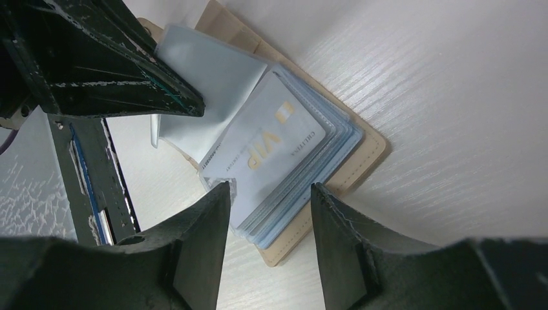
[INFO] camera depth of the spot at (348, 236): 8 cm
[INFO] the spot at (231, 278) ↔ the spot at (29, 46) distance: 18 cm
[INFO] the spot at (138, 148) farther than the spot at (29, 46) by: 14 cm
[INFO] 3D dist the spot at (138, 148) to the spot at (348, 236): 24 cm
[INFO] measured depth of the spot at (108, 68): 15 cm
[INFO] more remote of the spot at (187, 64) and the spot at (343, 237): The spot at (187, 64)
[INFO] the spot at (231, 278) depth from viewpoint: 20 cm
